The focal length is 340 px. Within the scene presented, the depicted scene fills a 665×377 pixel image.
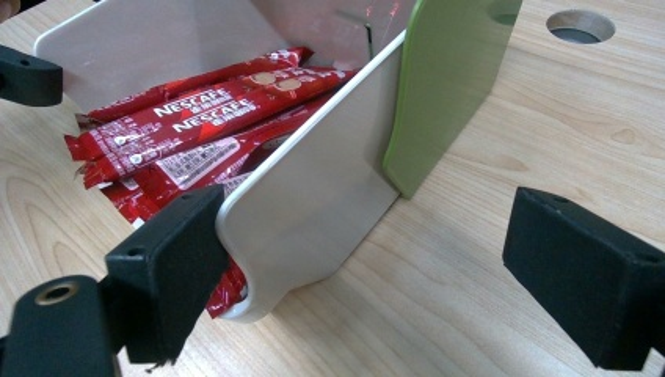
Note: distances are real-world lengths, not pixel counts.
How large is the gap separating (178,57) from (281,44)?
0.067 metres

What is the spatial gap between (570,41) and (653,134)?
0.127 meters

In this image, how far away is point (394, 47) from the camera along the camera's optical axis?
109 mm

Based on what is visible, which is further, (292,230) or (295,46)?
(295,46)

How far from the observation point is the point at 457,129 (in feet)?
0.725

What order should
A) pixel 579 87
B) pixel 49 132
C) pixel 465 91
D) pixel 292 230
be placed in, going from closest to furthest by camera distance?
pixel 292 230 → pixel 465 91 → pixel 579 87 → pixel 49 132

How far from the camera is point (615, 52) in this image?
0.263 m

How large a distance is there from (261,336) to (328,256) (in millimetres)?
55

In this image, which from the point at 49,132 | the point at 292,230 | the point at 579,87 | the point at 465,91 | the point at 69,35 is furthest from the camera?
the point at 49,132

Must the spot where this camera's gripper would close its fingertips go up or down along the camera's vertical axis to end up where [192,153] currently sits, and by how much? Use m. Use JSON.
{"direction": "up", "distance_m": 0.022}

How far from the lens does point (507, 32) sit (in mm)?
208

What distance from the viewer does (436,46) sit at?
12.6 centimetres

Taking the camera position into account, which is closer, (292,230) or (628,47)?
(292,230)

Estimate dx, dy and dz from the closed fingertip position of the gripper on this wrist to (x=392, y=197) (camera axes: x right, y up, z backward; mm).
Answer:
(25, 1, -80)

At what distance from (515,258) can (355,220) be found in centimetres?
8.5

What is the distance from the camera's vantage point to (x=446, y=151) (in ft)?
0.741

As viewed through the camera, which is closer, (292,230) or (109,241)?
(292,230)

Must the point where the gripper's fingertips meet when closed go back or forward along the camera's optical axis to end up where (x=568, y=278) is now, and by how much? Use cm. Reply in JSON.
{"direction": "back", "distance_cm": 3.8}

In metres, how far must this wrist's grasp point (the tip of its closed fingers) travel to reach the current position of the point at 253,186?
0.042

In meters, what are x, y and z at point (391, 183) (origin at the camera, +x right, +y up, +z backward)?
(0.031, 0.003, -0.178)

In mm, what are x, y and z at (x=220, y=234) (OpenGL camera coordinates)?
(-27, -11, -83)

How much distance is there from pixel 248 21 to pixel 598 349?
218 millimetres

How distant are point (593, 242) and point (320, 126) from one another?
0.212 ft

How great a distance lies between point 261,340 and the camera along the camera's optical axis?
0.173 metres

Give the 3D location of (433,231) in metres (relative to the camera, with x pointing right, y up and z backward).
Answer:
(0.058, -0.025, -0.196)

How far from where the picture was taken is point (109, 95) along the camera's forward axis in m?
0.166

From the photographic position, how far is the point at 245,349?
0.171m
